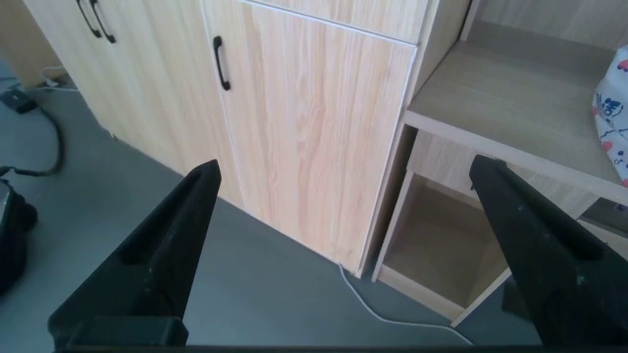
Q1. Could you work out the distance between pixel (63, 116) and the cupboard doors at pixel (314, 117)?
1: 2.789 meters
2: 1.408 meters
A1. 2

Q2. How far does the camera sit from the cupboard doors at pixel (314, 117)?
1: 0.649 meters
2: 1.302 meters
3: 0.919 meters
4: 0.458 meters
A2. 1

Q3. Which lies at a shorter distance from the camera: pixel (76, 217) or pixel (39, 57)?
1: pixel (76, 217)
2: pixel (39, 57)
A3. 1

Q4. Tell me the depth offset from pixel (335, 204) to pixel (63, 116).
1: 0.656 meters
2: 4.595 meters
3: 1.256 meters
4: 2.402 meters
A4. 1

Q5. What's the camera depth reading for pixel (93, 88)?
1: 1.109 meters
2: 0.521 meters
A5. 1

